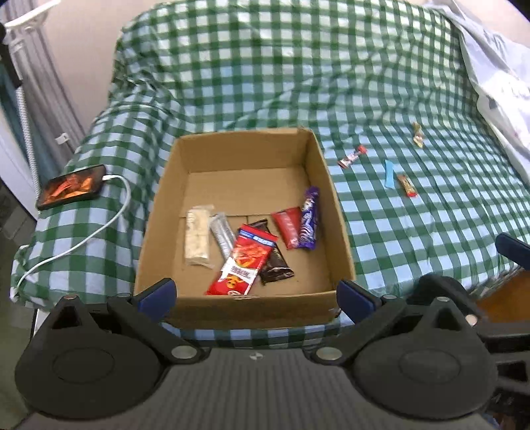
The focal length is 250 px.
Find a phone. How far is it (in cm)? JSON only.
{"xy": [78, 185], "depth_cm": 35.6}
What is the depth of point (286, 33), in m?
0.57
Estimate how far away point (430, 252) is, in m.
0.41
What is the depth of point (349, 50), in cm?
59.3
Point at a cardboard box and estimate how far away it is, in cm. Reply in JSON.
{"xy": [252, 175], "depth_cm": 54.4}
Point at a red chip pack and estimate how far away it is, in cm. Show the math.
Pixel: (252, 245)
Endpoints: (228, 258), (257, 274)
Span in the image = sqrt((257 - 228)^2 + (274 - 258)^2) = 33 px
Physical span ≈ 5.5 cm
Depth = focal length * physical span / span in the image = 250 * 5.5 / 33 = 41.7 cm
